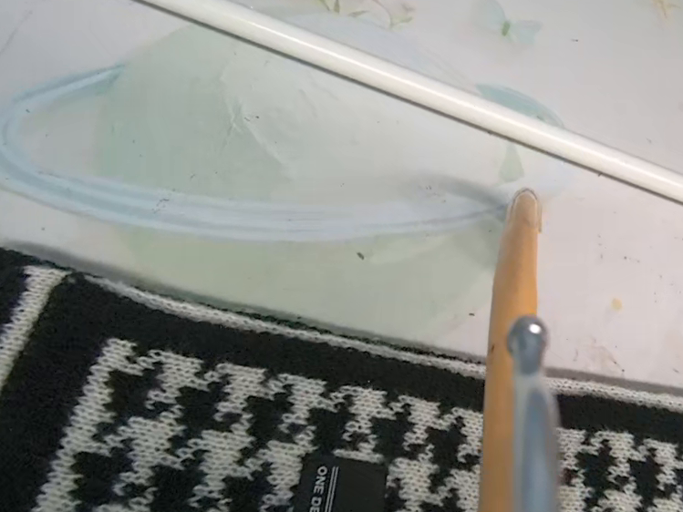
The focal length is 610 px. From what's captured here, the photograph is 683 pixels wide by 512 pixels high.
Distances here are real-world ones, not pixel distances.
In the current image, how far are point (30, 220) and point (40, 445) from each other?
0.09 metres

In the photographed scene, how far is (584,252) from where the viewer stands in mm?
297

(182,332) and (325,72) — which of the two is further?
(325,72)

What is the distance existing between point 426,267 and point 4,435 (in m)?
0.16

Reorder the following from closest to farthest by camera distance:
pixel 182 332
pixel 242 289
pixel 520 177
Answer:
1. pixel 182 332
2. pixel 242 289
3. pixel 520 177

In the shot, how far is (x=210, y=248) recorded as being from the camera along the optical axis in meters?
0.27

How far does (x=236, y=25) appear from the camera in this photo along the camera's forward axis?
329 mm

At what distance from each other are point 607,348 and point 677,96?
0.20 metres

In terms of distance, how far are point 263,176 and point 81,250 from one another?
0.07 m

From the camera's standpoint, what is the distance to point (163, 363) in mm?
224

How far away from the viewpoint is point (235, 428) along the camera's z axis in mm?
214

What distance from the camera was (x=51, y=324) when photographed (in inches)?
8.90

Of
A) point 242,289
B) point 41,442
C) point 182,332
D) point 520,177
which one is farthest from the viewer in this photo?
point 520,177

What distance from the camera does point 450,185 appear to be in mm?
306

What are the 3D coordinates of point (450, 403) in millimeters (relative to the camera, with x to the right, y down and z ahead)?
(41, 52, 225)

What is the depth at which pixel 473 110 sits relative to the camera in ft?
1.06

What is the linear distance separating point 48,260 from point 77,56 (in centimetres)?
9.8

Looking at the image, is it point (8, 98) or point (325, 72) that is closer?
point (8, 98)

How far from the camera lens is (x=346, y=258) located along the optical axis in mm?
276

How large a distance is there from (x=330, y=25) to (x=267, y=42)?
4.3cm

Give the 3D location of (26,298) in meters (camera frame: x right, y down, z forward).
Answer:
(-0.096, 0.014, 0.230)

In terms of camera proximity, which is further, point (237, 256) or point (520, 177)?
point (520, 177)

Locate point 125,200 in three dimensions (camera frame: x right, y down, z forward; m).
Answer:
(-0.081, -0.019, 0.277)
